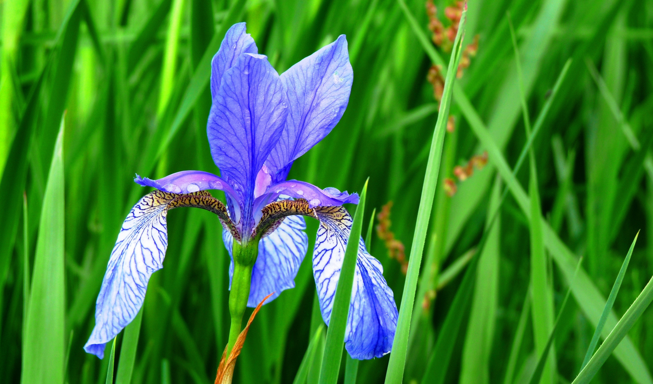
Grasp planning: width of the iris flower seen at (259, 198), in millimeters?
74 mm.
